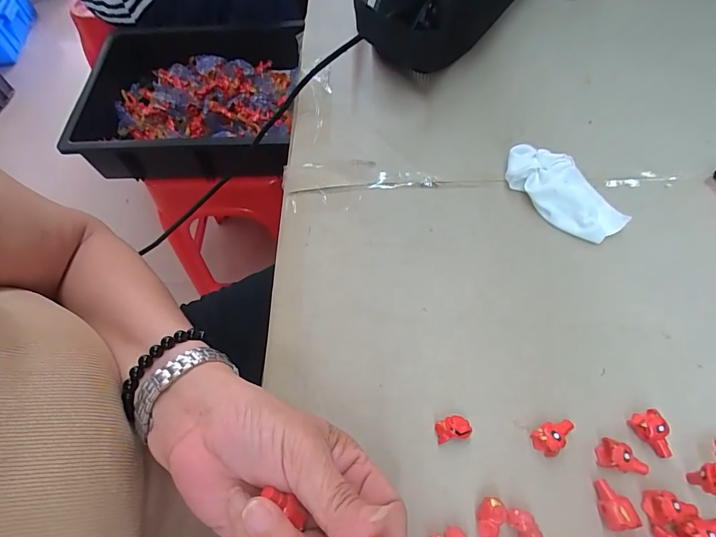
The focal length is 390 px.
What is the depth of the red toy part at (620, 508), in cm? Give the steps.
Opposite edges: (600, 478), (625, 530)
True span ≈ 3.2 cm
Span in pixels = √((625 - 600)² + (530 - 478)²) = 58 px
Distance = focal length · true span / span in pixels = 390 · 3.2 / 58 = 21.5 cm
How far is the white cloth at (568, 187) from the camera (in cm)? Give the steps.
Opposite edges: (512, 147), (610, 235)
True span ≈ 10.2 cm
Span in pixels = √((610 - 512)² + (235 - 147)²) = 132 px
Distance = focal length · true span / span in pixels = 390 · 10.2 / 132 = 30.1 cm
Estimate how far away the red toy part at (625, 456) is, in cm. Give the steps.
Opposite edges: (595, 453), (648, 467)
True span ≈ 3.2 cm
Span in pixels = √((648 - 595)² + (467 - 453)²) = 55 px
Distance = focal length · true span / span in pixels = 390 · 3.2 / 55 = 22.7 cm
